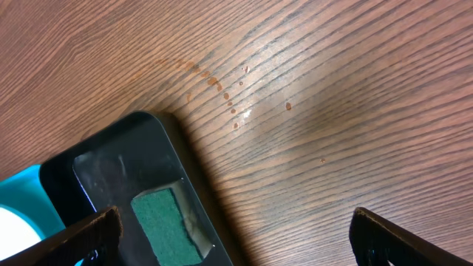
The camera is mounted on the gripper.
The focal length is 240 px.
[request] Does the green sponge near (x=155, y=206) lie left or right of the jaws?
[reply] That's left.
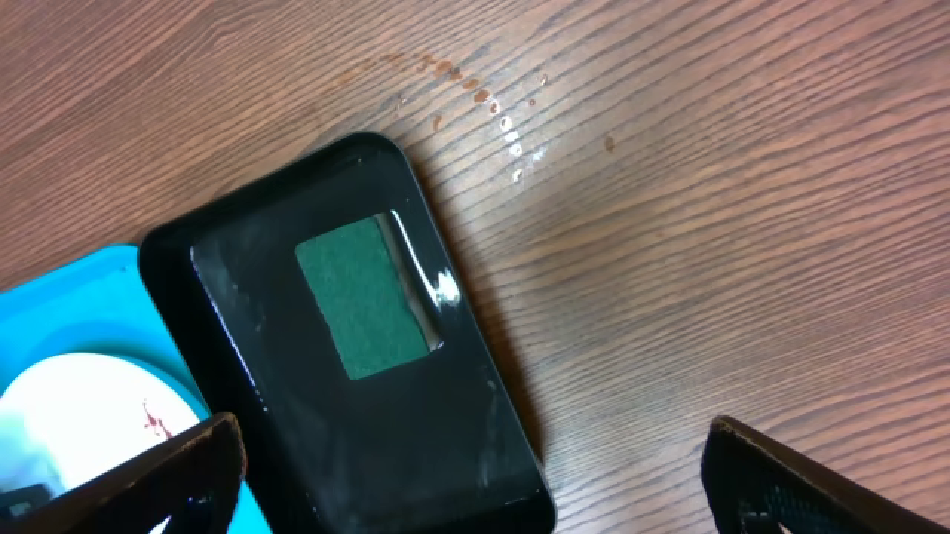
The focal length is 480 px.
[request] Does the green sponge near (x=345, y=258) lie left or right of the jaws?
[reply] That's left.
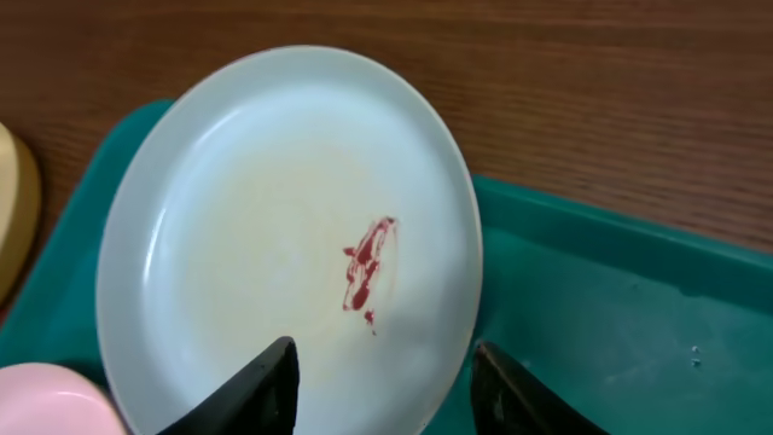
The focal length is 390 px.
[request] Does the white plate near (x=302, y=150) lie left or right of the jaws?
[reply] That's left.
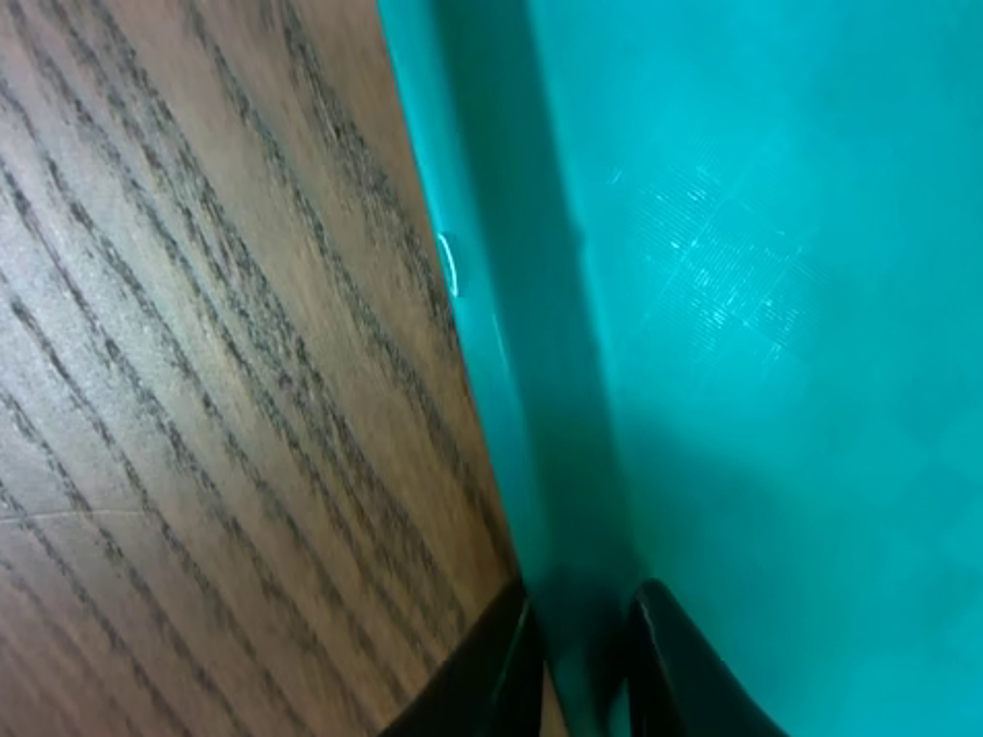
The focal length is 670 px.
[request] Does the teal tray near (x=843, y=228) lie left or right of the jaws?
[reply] That's right.
